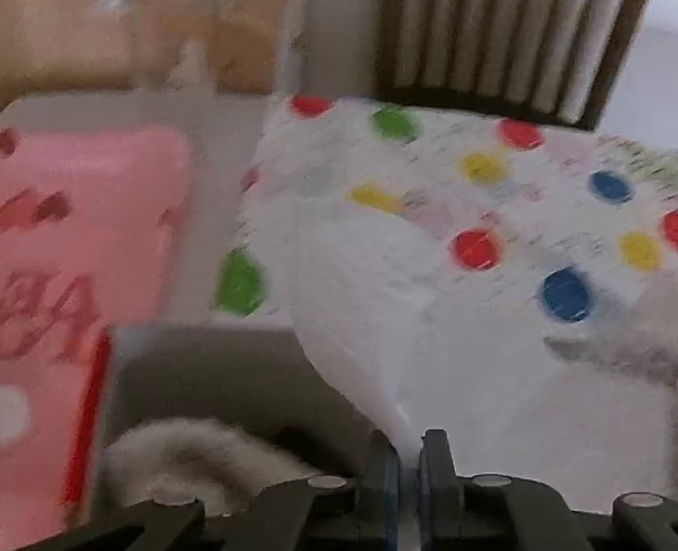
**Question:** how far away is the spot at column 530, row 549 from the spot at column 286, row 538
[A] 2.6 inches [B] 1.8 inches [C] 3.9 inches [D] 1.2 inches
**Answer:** [D]

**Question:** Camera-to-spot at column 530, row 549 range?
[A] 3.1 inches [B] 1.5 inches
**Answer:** [A]

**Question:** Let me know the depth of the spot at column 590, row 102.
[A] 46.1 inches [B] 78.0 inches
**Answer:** [A]

